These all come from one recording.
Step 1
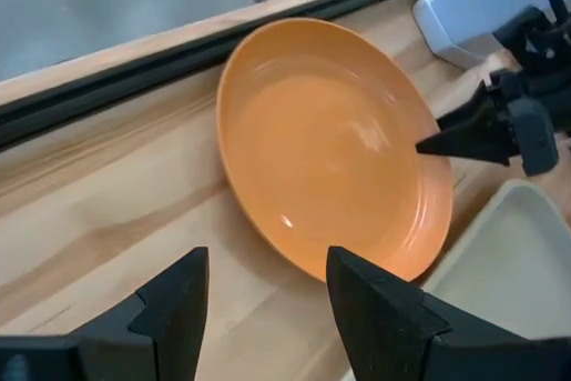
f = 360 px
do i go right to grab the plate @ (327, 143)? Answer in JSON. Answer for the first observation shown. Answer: {"result": true}
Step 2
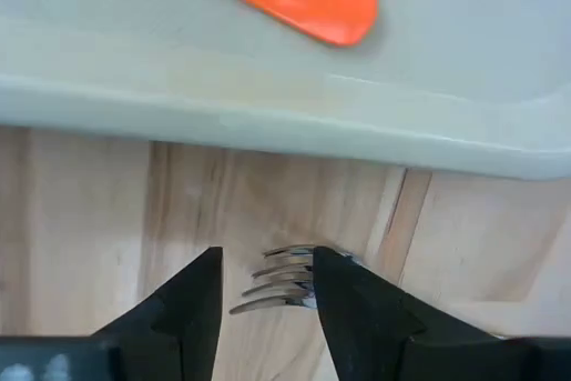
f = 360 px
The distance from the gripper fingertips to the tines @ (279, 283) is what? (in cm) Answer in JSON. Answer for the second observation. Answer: {"result_cm": 2.5}
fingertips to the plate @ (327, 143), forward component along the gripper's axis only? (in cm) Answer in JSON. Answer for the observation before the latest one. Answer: {"result_cm": 24.6}
